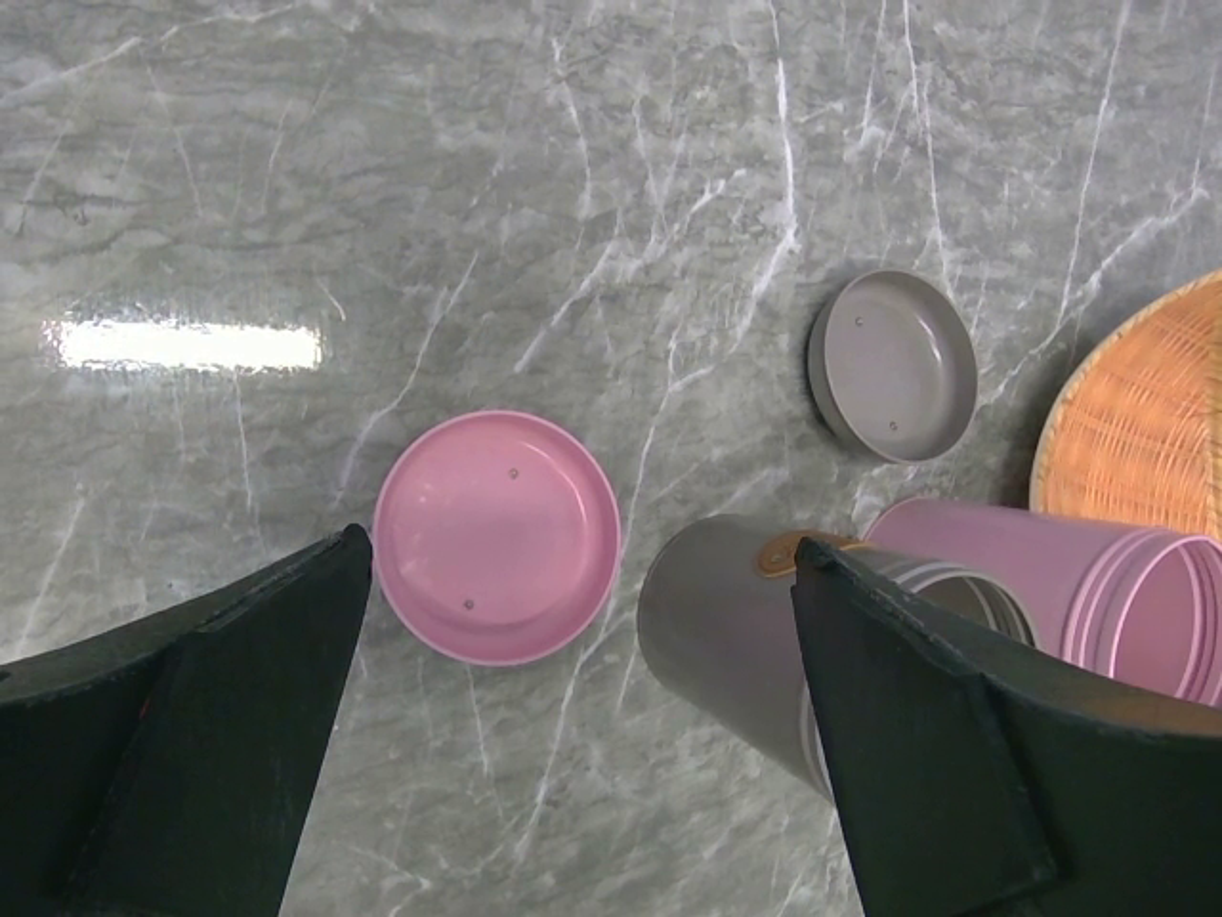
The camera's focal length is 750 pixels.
**How wide is the pink lid at 499,514, so I know how far to open the claw?**
11.2 centimetres

**camera to the pink lid at 499,514 distance pls**
35.0 centimetres

**Let me know the depth of the orange woven tray.**
53.8 centimetres

